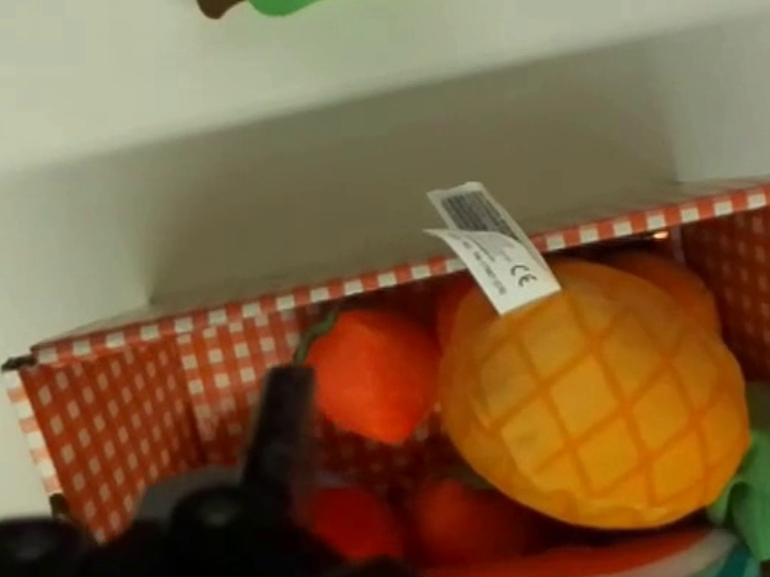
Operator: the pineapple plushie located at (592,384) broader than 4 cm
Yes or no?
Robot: yes
